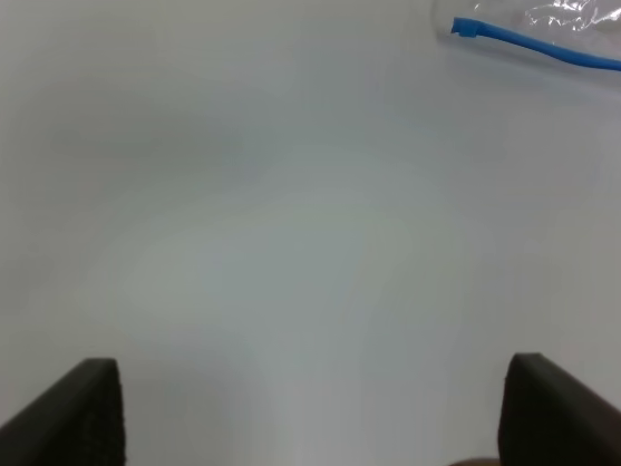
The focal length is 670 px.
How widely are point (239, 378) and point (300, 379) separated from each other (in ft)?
0.113

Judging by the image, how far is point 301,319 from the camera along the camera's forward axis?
0.395 metres

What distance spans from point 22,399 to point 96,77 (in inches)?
8.60

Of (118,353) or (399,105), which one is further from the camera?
(399,105)

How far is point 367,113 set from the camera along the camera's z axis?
46.4 centimetres

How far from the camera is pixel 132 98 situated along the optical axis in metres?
0.456

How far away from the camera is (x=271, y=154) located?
444 mm

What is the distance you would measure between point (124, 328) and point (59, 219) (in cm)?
8.3

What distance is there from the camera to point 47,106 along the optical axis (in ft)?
1.470

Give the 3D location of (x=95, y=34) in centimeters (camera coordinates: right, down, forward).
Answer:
(-15.1, -14.0, 47.8)

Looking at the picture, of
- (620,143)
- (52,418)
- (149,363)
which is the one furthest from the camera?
(620,143)

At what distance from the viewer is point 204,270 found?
1.327 ft

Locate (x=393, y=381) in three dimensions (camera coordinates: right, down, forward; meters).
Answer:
(0.047, 0.084, 0.383)

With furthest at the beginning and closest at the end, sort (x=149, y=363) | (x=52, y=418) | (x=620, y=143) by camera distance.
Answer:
(x=620, y=143) > (x=149, y=363) > (x=52, y=418)

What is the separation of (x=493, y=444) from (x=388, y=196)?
0.160m

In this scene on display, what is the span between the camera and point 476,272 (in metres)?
0.417

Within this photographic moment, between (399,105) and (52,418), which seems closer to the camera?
(52,418)

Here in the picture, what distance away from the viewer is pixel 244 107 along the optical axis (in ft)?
1.505

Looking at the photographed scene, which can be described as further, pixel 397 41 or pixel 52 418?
pixel 397 41

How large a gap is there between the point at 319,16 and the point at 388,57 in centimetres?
6.1

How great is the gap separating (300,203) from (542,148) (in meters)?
0.169

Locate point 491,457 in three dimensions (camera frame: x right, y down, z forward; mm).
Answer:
(97, 121, 368)

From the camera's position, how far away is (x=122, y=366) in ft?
1.234
